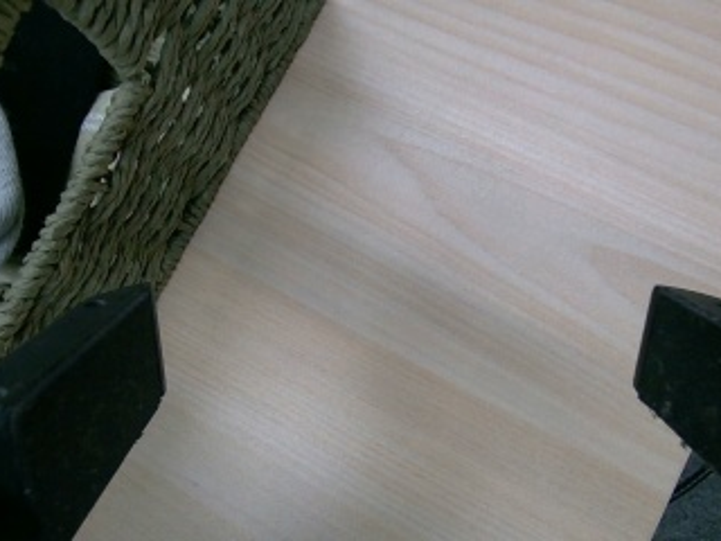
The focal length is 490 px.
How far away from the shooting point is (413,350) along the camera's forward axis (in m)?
0.177

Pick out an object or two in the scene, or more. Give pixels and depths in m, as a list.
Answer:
- basket wall (161, 167): 0.148 m

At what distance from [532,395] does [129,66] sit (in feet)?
0.519

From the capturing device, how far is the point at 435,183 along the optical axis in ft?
0.600

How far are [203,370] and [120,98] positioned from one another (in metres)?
0.102

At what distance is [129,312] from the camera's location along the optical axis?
7.8cm

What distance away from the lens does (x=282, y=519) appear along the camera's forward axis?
0.173 meters

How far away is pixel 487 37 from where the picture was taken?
0.617 ft

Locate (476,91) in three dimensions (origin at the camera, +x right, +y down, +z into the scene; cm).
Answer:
(4.4, -6.8, 18.6)

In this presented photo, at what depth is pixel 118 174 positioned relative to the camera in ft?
0.429

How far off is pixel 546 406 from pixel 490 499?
0.037 meters

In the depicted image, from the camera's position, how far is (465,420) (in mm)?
172

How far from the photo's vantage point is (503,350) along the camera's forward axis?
174mm

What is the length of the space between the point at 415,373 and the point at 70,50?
173 mm

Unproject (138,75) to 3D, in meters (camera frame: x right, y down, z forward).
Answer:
(-0.056, -0.049, 0.121)
